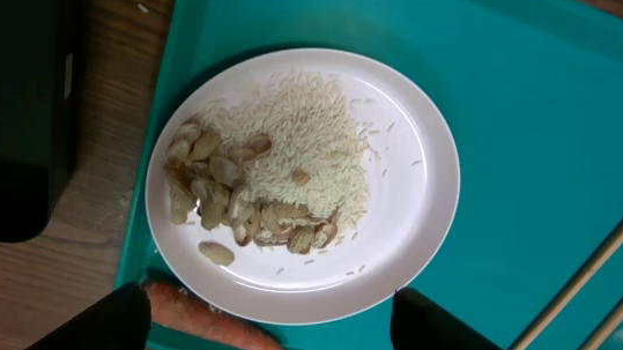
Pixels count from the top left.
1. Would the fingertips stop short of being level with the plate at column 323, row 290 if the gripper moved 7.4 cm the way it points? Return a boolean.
True
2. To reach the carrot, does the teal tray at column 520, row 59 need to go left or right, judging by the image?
Left.
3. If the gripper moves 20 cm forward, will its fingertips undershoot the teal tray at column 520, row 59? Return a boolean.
False
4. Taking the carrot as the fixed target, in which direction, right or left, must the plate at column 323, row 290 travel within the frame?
Left.
